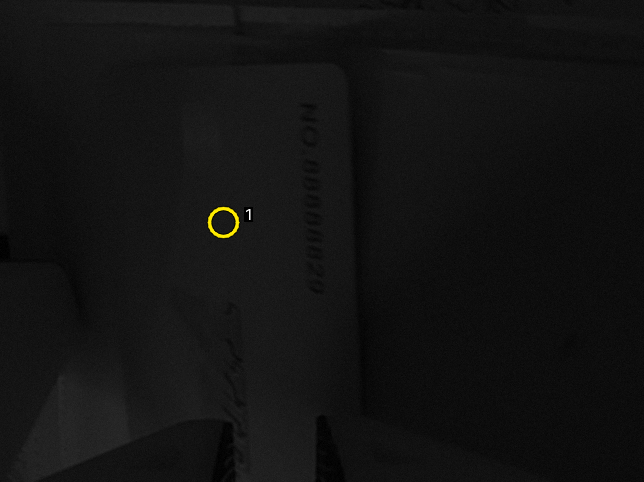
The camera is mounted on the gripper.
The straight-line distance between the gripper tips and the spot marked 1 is three centimetres.
